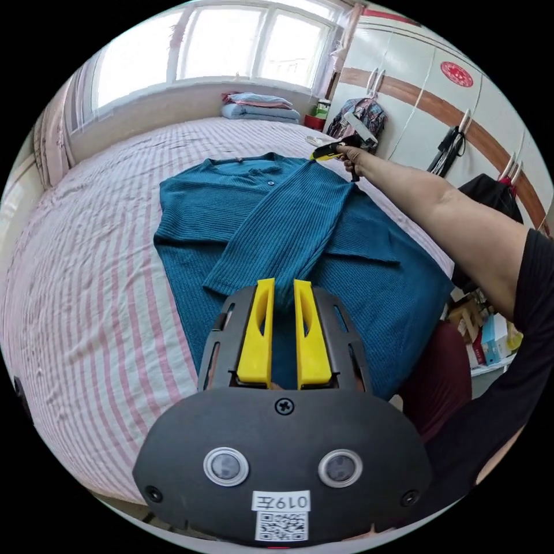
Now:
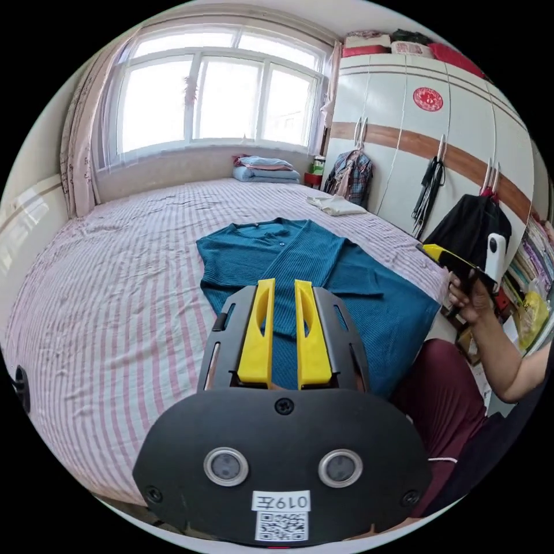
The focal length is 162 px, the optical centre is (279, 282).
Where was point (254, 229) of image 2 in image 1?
[236, 166]
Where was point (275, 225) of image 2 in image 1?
[264, 161]
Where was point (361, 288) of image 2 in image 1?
[373, 250]
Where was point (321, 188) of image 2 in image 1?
[324, 131]
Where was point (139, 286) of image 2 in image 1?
[91, 252]
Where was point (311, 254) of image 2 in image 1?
[310, 199]
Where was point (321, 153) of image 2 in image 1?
[327, 97]
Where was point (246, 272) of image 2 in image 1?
[218, 219]
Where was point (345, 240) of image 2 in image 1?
[353, 187]
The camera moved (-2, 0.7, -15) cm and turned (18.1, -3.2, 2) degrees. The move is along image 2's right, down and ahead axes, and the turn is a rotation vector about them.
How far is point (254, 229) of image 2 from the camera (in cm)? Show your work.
In image 1: (236, 166)
Lens distortion: too large to triangulate
Depth by eye ~ 78.8 cm
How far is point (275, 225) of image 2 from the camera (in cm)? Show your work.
In image 1: (264, 161)
Lens distortion: too large to triangulate
Depth by eye ~ 85.9 cm
